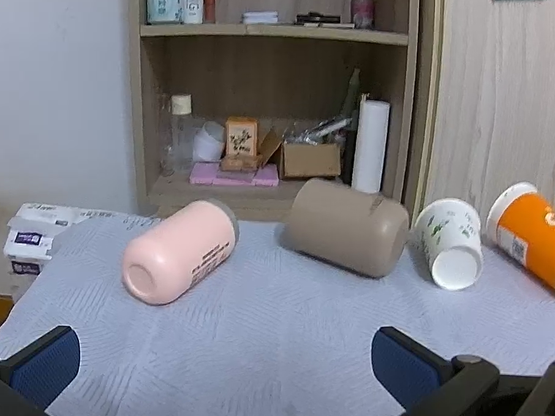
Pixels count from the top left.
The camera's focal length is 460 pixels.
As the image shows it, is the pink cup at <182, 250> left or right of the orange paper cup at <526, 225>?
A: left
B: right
A: left
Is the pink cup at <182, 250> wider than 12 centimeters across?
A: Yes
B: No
B: No
